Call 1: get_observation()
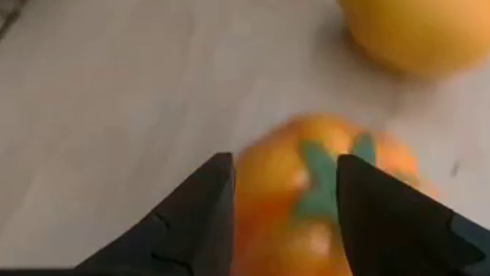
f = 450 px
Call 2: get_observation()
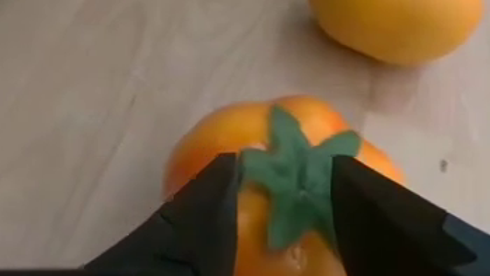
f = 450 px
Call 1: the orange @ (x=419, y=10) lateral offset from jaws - Right 0.07 m.
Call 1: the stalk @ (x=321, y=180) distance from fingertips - 0.03 m.
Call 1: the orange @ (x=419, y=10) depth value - 0.21 m.
